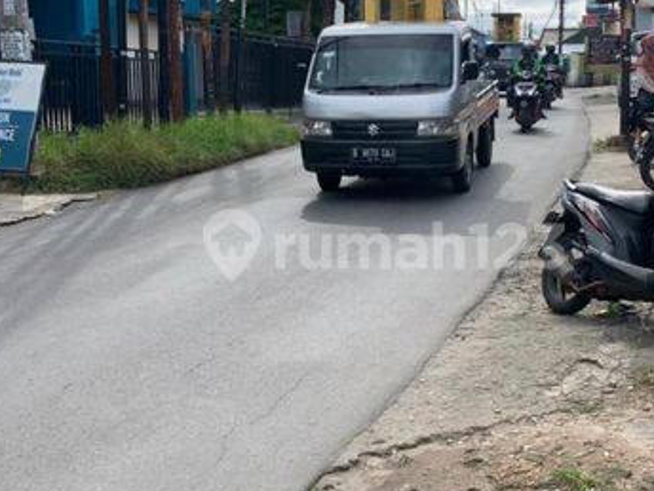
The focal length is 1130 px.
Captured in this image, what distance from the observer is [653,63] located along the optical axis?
1713 cm

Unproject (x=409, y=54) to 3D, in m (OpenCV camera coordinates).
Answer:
(0.98, -2.26, 13.37)

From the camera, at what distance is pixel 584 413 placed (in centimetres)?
558

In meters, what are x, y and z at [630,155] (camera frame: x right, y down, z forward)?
(4.25, -1.27, 15.67)

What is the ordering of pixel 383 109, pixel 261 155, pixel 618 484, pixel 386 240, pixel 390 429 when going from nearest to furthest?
pixel 618 484 < pixel 390 429 < pixel 386 240 < pixel 383 109 < pixel 261 155

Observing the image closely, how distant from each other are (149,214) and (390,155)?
8.83 feet

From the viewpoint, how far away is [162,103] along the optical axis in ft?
64.7

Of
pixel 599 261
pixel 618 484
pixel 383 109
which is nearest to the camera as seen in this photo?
pixel 618 484

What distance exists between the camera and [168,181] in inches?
602

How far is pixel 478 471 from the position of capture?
15.9 ft

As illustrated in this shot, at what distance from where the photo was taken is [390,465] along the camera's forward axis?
497 cm

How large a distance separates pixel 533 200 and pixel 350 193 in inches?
84.0

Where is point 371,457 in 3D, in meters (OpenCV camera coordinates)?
(0.20, 0.95, 5.07)

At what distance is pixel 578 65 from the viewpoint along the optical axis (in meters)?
53.6

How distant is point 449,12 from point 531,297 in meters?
20.1

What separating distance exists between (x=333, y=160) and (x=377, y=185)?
139cm

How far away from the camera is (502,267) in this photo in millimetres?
9088

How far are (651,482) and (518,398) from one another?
129cm

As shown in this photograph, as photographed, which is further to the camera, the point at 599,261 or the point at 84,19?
the point at 84,19

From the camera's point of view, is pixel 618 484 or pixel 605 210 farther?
pixel 605 210

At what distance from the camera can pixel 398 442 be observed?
5232mm

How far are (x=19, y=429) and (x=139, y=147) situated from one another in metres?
9.87
